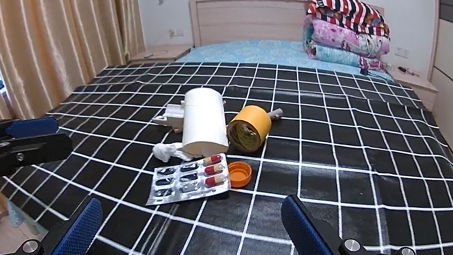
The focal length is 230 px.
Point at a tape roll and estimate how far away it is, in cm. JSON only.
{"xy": [248, 130], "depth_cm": 28.1}
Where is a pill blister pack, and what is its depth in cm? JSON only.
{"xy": [205, 177], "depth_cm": 25.0}
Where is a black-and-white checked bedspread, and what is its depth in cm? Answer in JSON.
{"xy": [356, 145], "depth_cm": 25.9}
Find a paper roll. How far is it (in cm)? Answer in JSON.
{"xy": [205, 130], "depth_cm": 27.6}
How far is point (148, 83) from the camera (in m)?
0.512
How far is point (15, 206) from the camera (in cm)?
24.7
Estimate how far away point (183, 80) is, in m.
0.500
